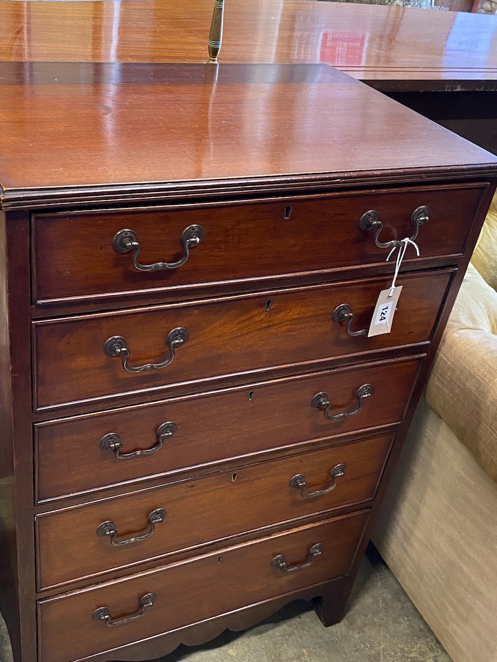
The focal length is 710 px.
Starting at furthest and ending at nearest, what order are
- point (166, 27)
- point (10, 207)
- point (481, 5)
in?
point (481, 5) > point (166, 27) > point (10, 207)

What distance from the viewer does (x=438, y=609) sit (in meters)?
1.41

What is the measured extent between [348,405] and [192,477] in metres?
0.27

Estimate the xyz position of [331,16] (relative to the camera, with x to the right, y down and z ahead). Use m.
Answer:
(0.21, -0.81, 1.88)

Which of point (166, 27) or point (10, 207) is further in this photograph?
point (166, 27)

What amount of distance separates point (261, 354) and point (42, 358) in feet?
0.99

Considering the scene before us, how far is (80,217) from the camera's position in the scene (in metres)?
0.73

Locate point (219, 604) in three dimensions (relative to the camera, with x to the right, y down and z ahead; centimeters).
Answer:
(-5, 49, 126)

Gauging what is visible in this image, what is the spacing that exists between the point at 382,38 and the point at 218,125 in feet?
3.00

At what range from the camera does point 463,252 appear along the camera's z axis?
1059mm

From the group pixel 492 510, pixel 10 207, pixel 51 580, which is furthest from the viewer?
pixel 492 510

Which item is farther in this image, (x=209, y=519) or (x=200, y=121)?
(x=209, y=519)

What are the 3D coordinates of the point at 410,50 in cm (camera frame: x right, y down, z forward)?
(36, -62, 161)

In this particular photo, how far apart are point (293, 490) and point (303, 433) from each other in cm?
13

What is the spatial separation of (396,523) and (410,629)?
0.22 metres

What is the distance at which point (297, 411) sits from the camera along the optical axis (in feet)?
3.53

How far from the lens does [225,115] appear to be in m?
0.99

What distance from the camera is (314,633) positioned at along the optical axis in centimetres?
146

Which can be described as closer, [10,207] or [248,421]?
[10,207]

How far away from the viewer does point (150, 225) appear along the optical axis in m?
0.78

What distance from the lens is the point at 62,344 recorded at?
2.66 feet

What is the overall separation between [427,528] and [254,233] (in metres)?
0.84

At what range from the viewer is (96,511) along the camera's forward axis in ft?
3.26
